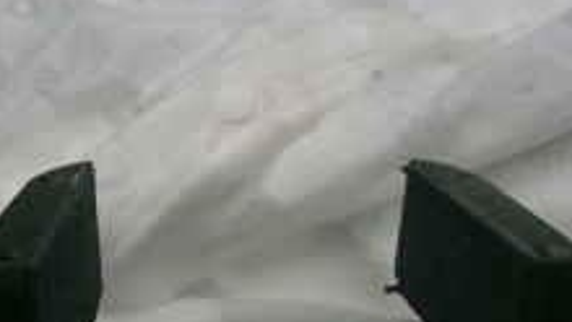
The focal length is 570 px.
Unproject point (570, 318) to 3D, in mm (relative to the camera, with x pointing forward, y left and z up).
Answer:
(77, -37, -21)

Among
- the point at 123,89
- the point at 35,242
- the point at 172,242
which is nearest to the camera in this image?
the point at 35,242

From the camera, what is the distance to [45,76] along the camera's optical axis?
177mm

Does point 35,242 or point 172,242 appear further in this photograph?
point 172,242

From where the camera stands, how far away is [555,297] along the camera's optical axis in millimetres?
76

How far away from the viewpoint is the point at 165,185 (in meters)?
0.123

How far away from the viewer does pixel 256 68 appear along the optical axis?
0.134 meters

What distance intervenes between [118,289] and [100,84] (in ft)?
0.213

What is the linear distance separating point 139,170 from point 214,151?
18mm

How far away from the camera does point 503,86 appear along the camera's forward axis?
12.9cm

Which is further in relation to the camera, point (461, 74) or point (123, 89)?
point (123, 89)

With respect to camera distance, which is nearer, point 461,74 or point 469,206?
point 469,206

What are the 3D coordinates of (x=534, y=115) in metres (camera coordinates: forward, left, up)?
(0.128, -0.051, 0.009)

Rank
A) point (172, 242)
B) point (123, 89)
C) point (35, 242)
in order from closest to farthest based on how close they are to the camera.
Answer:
point (35, 242), point (172, 242), point (123, 89)

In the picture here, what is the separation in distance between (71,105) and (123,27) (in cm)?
2.8

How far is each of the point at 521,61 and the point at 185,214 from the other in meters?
0.079

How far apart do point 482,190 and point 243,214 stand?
5.2 cm

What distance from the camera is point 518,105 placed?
12.8 cm

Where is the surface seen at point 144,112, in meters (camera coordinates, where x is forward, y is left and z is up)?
(0.131, 0.033, 0.011)

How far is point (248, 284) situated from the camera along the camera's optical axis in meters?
0.140

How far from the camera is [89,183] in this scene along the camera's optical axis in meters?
0.098

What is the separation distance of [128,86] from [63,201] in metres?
0.081

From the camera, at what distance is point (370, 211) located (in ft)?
0.465
